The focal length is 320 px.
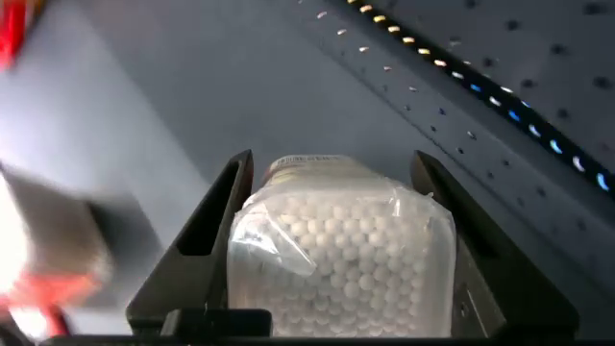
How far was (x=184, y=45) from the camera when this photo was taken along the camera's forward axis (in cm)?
30.6

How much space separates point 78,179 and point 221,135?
0.130 meters

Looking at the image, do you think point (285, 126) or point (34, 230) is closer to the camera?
point (34, 230)

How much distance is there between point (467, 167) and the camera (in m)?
0.217

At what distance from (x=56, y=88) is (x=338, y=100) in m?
0.278

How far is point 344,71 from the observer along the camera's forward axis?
10.64 inches

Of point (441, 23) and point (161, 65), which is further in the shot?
point (161, 65)

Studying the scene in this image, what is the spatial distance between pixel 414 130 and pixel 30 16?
0.418 meters

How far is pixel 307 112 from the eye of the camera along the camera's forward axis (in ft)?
0.855

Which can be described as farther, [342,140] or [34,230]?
[342,140]

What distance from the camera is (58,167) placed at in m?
0.276

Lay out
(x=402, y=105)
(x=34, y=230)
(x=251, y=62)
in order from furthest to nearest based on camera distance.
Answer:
(x=251, y=62)
(x=402, y=105)
(x=34, y=230)

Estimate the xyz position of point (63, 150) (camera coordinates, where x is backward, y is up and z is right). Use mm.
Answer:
(-281, 20, -217)

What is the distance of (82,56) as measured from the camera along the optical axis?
31.9 cm

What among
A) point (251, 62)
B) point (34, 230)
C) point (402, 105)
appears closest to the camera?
point (34, 230)

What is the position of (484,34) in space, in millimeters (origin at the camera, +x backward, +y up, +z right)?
(-167, 74, 95)

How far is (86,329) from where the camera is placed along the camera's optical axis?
22.3cm

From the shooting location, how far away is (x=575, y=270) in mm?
189

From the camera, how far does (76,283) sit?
0.208m

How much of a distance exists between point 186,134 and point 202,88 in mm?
46

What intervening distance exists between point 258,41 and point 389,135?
15.3cm

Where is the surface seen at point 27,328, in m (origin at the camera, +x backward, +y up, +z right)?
(-0.229, -0.114, -0.203)

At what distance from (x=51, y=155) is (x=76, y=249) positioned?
0.128m
